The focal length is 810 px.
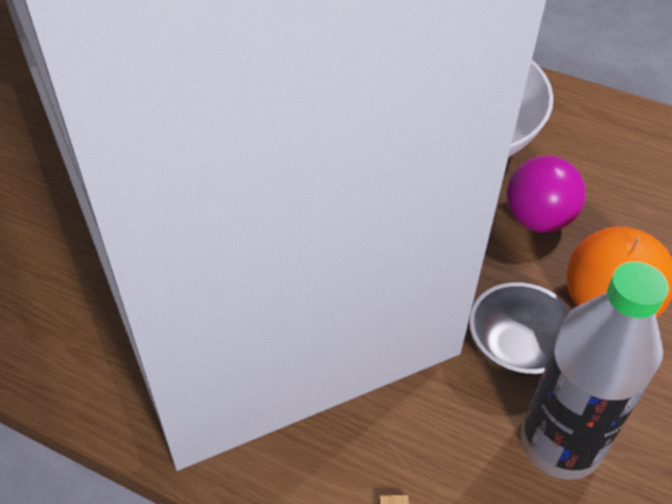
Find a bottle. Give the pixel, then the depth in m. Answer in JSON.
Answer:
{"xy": [595, 373], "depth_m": 0.479}

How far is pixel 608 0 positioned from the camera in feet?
6.666

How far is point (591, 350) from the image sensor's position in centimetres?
47.6

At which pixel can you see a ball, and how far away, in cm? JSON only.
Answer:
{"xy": [546, 194], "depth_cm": 67.9}

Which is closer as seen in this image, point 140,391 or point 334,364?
point 334,364

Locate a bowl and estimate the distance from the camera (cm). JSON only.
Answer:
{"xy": [517, 326], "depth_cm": 65.7}

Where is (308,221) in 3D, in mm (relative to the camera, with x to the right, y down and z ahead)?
(-15, -16, 441)

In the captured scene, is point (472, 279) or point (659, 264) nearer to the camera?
point (472, 279)

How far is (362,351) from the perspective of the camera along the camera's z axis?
0.572m

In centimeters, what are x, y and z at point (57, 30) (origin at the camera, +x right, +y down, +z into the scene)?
(-10.2, -8.1, 29.7)

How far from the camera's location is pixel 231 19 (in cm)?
32.6

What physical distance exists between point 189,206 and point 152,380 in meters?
0.140

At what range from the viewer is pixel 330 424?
1.982ft

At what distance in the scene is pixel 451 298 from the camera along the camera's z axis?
0.573 m

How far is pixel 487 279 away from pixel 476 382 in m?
0.103

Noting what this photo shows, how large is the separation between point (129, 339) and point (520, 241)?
1.132 ft

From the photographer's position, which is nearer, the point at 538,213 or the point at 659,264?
the point at 659,264

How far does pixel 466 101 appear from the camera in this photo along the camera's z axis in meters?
0.427

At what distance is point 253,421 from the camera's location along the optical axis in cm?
57.7

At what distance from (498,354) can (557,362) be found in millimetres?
135
